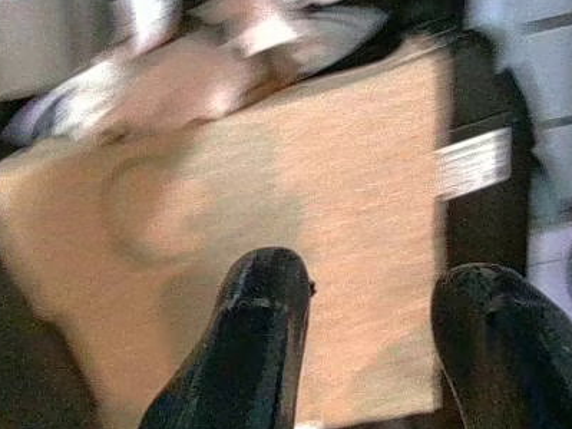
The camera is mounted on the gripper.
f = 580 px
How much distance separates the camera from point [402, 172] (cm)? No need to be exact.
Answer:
Point [402, 172] sits about 42 cm away.
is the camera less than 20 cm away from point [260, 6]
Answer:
No.
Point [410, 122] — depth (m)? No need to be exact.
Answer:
Roughly 0.41 m from the viewpoint.
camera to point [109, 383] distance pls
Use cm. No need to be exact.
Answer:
Point [109, 383] sits about 52 cm away.
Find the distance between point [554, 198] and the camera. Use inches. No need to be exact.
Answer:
It's roughly 18 in from the lens.
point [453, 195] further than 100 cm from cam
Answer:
No.
